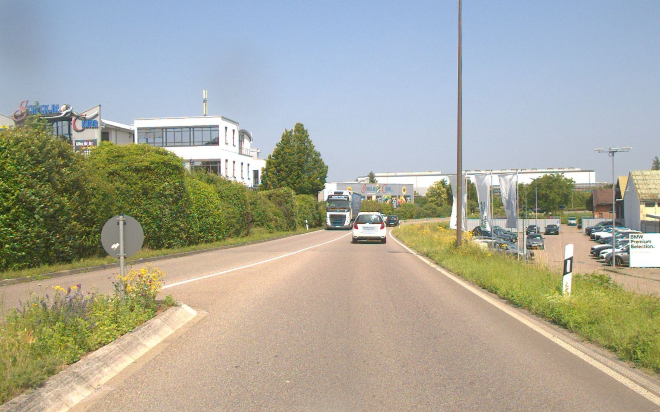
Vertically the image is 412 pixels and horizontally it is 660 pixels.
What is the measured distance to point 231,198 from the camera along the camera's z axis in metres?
34.8

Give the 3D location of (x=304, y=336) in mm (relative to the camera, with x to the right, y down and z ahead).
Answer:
(-311, 1489, 7530)

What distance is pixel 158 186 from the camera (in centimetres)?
2381

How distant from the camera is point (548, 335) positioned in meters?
7.72

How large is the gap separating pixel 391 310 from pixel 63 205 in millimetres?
12026

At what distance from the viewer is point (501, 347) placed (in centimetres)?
705

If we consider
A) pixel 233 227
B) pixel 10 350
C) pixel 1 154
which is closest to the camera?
pixel 10 350

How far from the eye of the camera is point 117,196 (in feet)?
74.1

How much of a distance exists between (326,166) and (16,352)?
63.1 meters

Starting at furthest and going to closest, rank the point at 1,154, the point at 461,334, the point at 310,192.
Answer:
the point at 310,192 > the point at 1,154 > the point at 461,334

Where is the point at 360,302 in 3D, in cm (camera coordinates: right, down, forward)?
(50, 151, 1034)

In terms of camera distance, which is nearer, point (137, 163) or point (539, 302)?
point (539, 302)

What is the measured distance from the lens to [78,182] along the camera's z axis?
61.4 ft

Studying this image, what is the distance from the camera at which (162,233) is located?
78.9ft

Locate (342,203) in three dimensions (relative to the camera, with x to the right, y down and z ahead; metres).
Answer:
(1.31, -0.22, 66.57)

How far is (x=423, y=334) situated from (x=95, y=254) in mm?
15127

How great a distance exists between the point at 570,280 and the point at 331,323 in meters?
5.98

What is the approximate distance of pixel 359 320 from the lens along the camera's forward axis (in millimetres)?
8708

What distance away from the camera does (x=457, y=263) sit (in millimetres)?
16163

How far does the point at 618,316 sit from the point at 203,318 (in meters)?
5.56

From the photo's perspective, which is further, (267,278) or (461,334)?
(267,278)

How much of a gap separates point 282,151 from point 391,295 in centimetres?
5759

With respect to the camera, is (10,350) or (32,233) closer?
(10,350)
